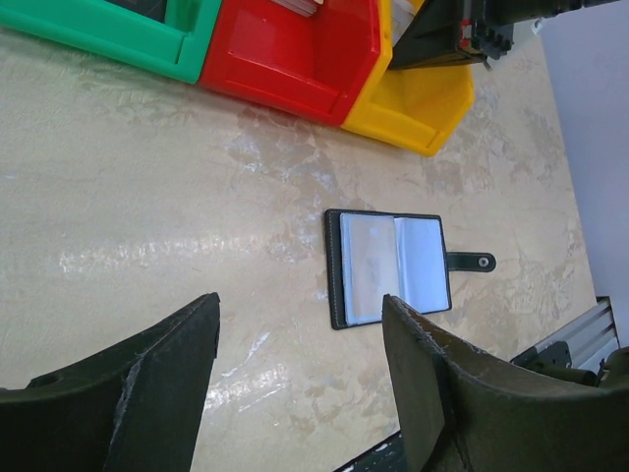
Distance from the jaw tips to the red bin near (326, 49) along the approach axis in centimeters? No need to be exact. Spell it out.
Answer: Twenty-six centimetres.
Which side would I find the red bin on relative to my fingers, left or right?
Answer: Right.
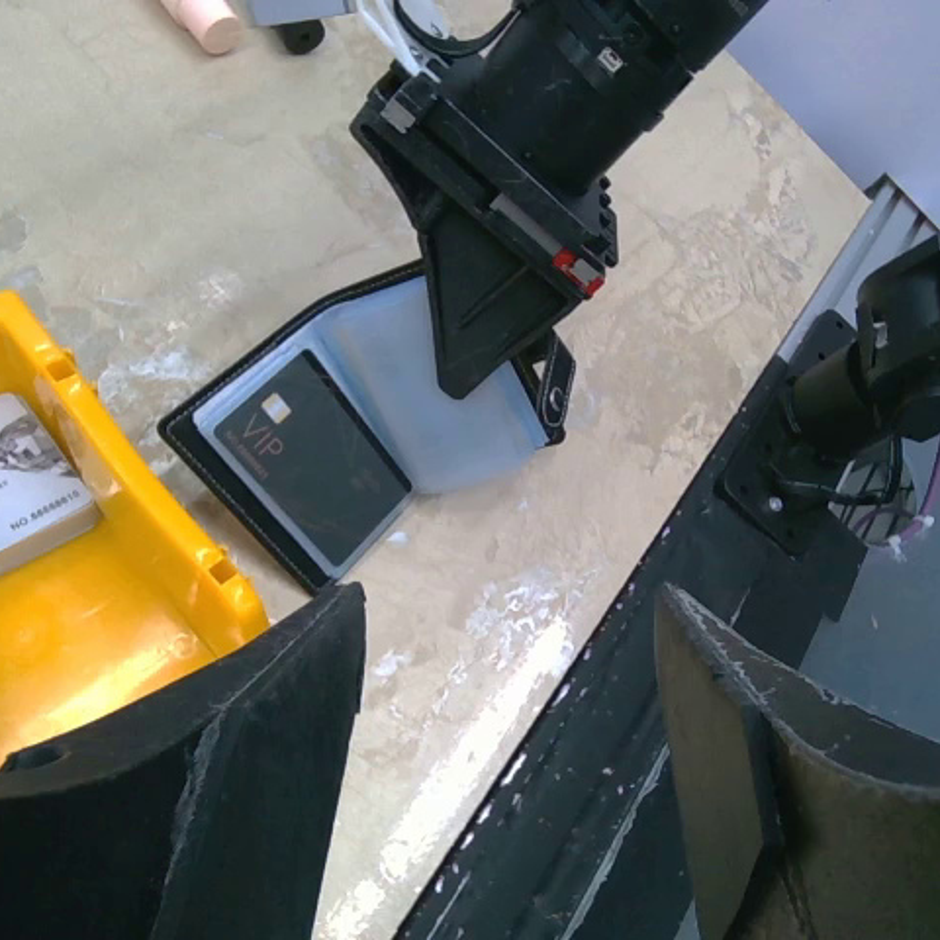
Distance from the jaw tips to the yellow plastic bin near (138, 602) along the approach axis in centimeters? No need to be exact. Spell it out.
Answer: Nine centimetres.
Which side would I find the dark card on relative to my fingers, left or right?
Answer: Left.
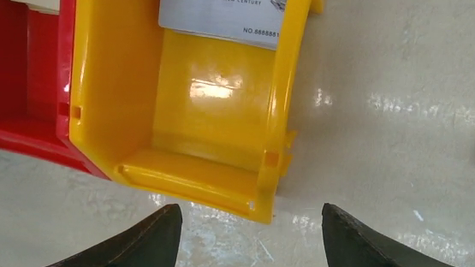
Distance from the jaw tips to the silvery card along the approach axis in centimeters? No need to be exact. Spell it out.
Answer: Twelve centimetres.
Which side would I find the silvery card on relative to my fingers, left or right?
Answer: Left.
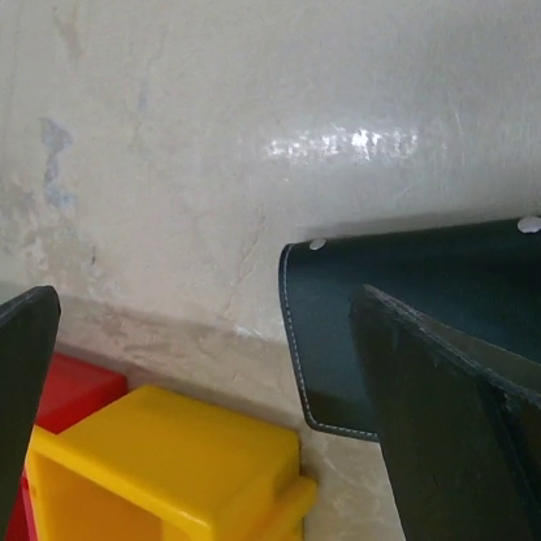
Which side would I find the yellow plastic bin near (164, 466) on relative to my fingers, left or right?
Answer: Left.
